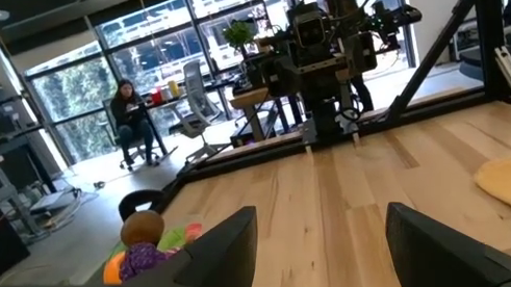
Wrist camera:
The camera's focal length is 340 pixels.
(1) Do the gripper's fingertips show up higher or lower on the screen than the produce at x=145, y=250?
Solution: Higher
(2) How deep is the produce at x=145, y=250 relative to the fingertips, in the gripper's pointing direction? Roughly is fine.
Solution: Approximately 208 millimetres
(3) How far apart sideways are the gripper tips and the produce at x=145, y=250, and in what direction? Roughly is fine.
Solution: Left: 164 millimetres
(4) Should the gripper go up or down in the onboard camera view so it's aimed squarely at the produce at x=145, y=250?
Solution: Down
